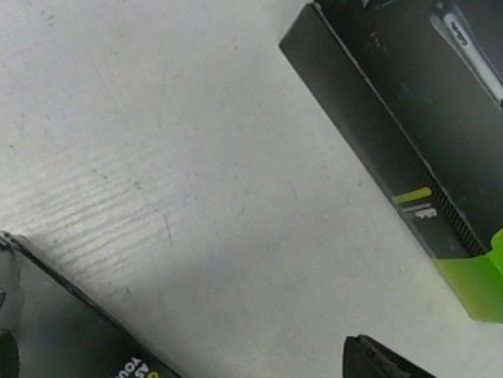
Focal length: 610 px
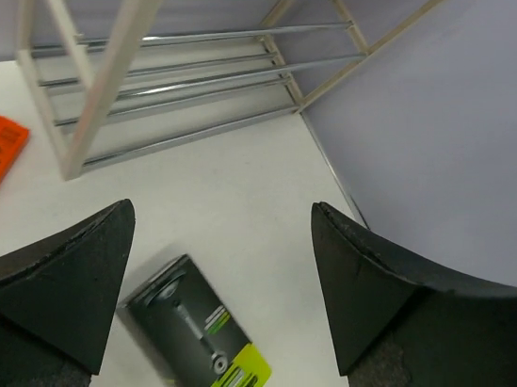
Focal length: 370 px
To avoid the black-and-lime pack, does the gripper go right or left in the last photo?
right
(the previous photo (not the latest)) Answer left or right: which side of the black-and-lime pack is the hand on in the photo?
left
